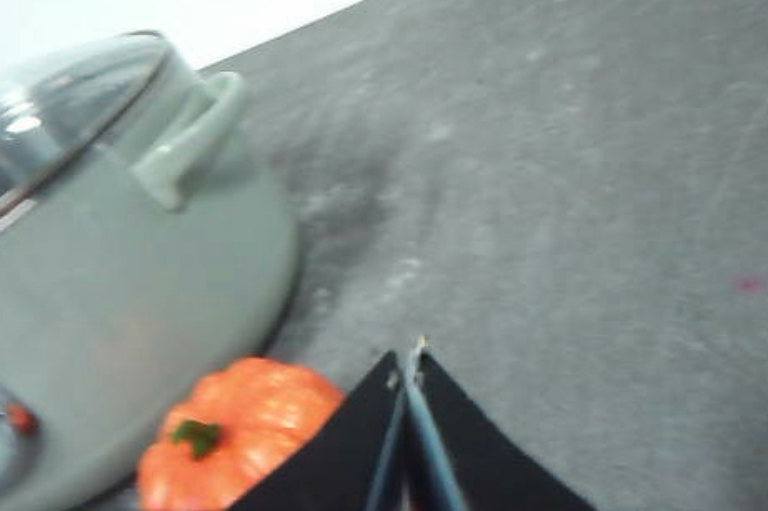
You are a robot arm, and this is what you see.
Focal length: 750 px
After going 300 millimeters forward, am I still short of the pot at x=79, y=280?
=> no
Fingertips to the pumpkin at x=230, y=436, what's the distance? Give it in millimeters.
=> ~149 millimeters
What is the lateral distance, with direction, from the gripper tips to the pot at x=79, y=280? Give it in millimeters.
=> 128 millimeters left
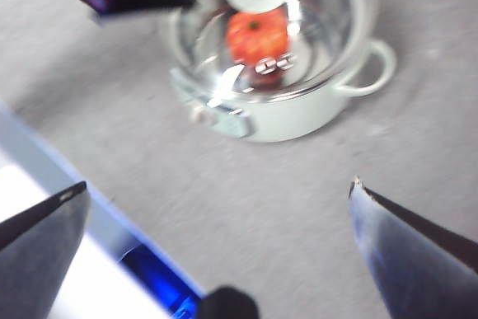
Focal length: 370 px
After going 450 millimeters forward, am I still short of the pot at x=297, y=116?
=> no
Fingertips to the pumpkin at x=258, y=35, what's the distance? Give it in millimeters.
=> ~339 millimeters
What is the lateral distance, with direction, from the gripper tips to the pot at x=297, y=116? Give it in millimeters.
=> 86 millimeters right
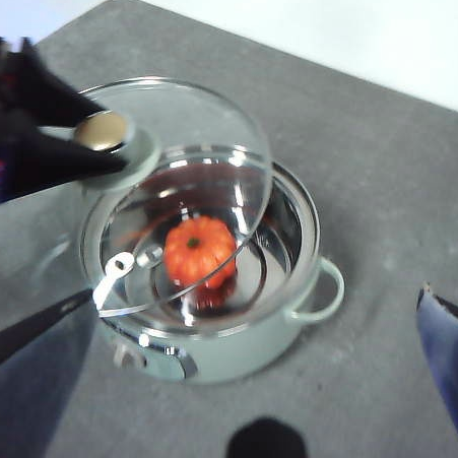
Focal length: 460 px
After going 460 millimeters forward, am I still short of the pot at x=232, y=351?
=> no
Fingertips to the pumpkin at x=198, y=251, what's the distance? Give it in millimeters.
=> ~347 millimeters
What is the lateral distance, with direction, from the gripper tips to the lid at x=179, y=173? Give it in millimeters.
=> 90 millimeters left
